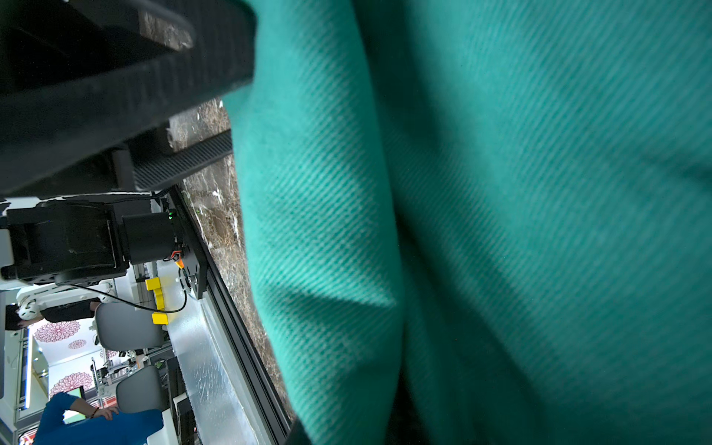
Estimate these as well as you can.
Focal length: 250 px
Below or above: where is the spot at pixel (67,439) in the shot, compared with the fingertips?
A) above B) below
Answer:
B
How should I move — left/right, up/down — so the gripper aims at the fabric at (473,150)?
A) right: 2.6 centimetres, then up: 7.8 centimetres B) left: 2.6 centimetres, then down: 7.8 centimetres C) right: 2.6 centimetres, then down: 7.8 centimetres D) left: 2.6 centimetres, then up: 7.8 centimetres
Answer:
A
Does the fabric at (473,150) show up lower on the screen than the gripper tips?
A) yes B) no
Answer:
B
